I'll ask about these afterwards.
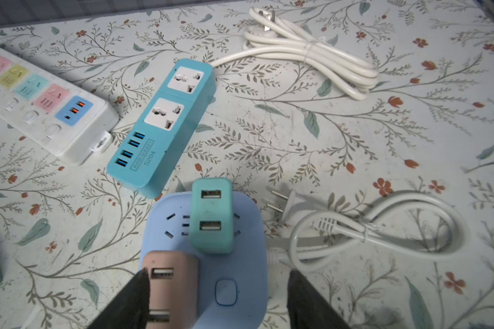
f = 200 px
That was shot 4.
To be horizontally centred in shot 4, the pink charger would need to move right.
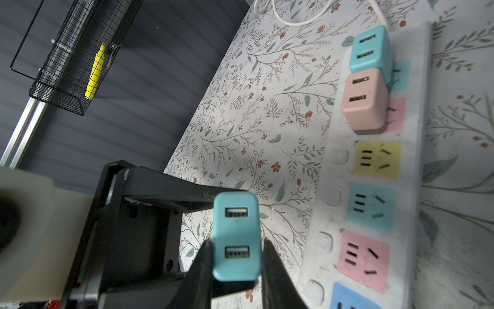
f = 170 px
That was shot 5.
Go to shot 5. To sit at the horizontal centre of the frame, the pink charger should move left.
